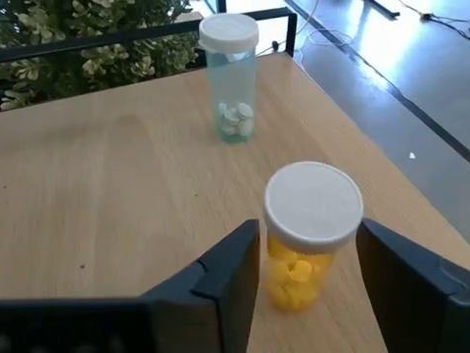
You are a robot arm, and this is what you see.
**Suppose the image is mirrored top-to-bottom; is the orange medicine bottle near (x=301, y=244) then positioned higher in it than the pale green bottle near (x=228, y=75)?**
Yes.

**If someone behind the camera can't find the orange medicine bottle near (x=301, y=244), should I say check to the left or right of the pale green bottle near (x=228, y=75)?**
Right.

**Moving the orange medicine bottle near (x=301, y=244) only sideways to close the gap with the pale green bottle near (x=228, y=75), does it go left or right?**
Left.

**Rotate this image 180 degrees: would the orange medicine bottle near (x=301, y=244) then appear lower than the pale green bottle near (x=228, y=75)?**
No.

